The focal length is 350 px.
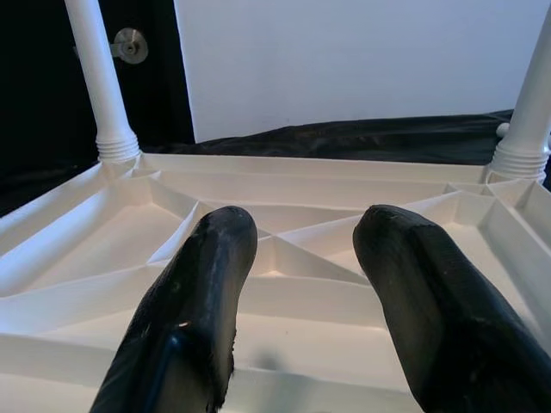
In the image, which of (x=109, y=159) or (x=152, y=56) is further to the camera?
(x=152, y=56)

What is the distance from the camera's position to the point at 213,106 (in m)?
0.66

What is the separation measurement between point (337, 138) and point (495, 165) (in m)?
0.25

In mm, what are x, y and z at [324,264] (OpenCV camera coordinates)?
(31, 41, 240)

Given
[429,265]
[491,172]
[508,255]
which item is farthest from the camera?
[491,172]

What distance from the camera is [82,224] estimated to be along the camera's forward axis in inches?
12.27

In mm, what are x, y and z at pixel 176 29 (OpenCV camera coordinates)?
(-177, -302, 591)

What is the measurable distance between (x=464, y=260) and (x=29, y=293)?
0.24m

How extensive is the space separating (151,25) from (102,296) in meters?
0.54

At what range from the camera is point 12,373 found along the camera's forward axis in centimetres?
18.5

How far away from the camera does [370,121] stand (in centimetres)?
66.2

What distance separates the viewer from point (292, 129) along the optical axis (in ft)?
2.06

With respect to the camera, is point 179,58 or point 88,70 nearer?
point 88,70

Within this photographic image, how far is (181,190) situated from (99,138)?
12.7 centimetres

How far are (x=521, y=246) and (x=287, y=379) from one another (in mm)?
215

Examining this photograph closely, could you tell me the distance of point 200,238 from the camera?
76mm

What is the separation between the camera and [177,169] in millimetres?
414

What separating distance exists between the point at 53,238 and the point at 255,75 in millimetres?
479

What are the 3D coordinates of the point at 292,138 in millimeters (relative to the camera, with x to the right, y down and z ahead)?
(22, -115, 591)

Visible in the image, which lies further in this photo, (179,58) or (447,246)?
(179,58)

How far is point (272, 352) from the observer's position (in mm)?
190

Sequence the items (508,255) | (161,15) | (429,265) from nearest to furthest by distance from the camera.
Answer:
(429,265)
(508,255)
(161,15)

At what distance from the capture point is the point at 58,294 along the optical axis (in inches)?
8.42
